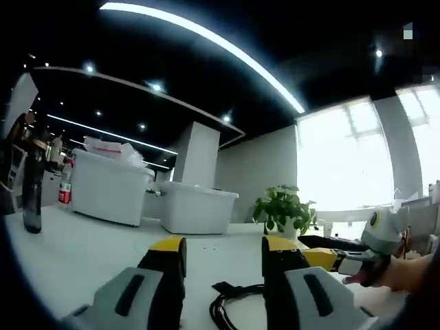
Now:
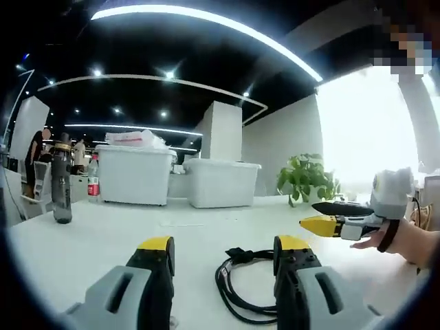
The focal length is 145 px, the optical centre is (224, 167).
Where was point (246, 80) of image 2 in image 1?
[229, 104]
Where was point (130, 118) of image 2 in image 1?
[110, 124]
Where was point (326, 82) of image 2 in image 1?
[307, 114]
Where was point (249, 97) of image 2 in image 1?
[229, 122]
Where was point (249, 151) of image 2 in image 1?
[222, 177]
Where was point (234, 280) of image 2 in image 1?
[230, 315]
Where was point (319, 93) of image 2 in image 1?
[298, 125]
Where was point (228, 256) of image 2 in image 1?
[218, 292]
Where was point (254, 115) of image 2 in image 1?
[230, 141]
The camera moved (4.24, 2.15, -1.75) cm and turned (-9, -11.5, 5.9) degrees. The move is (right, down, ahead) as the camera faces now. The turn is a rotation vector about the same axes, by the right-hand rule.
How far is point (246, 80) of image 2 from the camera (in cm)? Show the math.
In image 1: (229, 104)
Lens distortion: too large to triangulate
Estimated depth ~ 262.0 cm
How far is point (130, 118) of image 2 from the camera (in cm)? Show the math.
In image 1: (110, 124)
Lens distortion: too large to triangulate
Estimated depth ~ 393.8 cm
